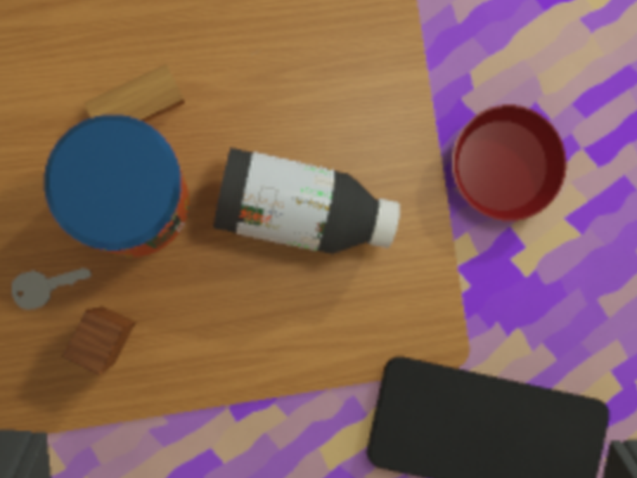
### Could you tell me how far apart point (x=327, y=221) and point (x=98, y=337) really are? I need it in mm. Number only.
155

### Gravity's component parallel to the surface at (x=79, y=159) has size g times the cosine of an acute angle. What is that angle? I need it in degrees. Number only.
90

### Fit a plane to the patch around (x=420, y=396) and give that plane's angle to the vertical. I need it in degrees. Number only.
90

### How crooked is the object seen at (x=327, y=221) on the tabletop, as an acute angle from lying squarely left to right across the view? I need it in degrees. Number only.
12

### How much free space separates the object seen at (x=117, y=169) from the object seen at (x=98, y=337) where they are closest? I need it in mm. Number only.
35

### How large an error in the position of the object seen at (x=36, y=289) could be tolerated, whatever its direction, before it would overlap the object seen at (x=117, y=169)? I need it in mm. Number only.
17

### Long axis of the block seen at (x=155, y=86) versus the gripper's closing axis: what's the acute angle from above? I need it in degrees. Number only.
27

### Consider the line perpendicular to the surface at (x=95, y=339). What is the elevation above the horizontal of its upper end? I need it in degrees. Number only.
90

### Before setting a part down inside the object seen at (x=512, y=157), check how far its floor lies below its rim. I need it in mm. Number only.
15

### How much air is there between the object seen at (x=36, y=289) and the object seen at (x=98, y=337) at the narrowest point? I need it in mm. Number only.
21

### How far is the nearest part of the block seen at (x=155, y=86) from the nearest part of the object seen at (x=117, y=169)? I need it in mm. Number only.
7

